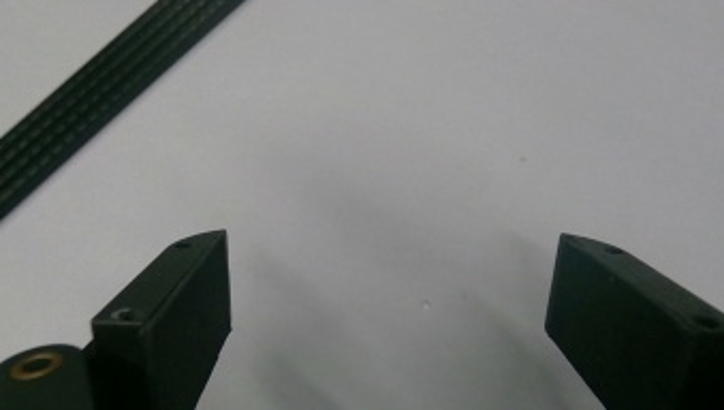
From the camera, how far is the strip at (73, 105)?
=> 15.2cm
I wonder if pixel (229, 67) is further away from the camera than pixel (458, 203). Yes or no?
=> yes
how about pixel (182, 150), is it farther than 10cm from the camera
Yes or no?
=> yes
